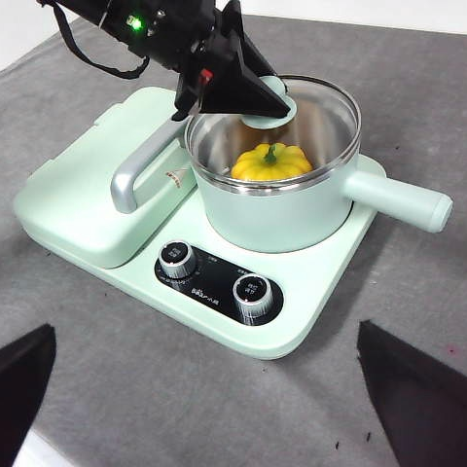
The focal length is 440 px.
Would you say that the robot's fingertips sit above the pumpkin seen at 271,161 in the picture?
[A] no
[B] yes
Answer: A
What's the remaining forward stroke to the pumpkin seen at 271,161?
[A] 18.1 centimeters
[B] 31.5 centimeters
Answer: B
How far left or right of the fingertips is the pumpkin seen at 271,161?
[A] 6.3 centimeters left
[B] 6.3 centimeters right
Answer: B
